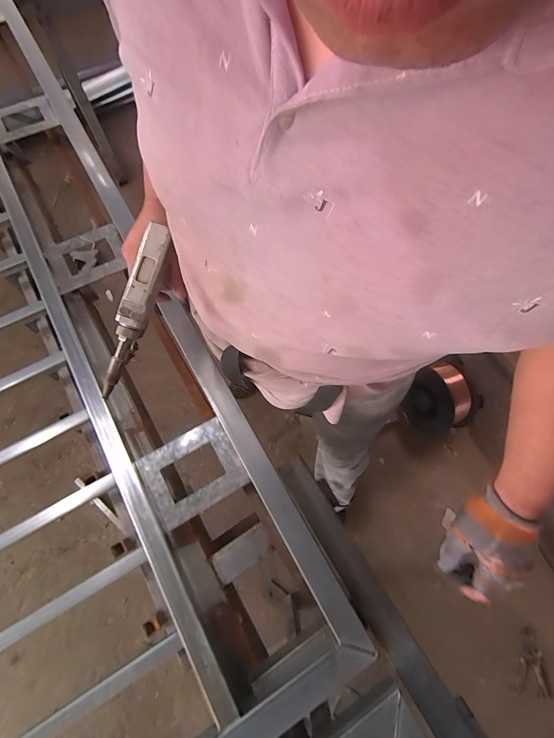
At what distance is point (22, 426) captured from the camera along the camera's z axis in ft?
4.481

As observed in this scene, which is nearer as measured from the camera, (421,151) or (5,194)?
(421,151)

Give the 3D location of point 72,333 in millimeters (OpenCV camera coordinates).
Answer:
(-368, -65, 611)

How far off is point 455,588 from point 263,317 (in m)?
1.318

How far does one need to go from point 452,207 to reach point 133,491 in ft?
1.744

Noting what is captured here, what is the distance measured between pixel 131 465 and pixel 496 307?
0.518 m

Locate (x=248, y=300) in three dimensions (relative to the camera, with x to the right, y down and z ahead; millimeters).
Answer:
(-28, -67, 333)

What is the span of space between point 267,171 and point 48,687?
5.280 ft

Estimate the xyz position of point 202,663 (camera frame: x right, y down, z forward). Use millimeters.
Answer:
(-96, 380, 445)

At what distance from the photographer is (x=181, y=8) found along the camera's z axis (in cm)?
18.6

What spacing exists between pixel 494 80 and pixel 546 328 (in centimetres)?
16.2

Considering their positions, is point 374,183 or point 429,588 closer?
point 374,183

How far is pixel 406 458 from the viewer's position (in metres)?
1.313

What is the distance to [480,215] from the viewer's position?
0.182m

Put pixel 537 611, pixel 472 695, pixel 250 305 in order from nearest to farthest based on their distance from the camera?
pixel 250 305 → pixel 472 695 → pixel 537 611

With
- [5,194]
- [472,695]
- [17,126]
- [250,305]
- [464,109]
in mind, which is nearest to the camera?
[464,109]

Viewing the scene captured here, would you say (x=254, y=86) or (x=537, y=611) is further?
(x=537, y=611)

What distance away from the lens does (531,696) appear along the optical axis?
1044 mm

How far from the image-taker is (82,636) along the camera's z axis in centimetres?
113.4

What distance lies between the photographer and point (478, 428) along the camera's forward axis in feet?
4.435

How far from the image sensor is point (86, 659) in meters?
1.111

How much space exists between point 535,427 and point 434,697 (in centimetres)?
42.0

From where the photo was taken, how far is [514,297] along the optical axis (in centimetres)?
22.0
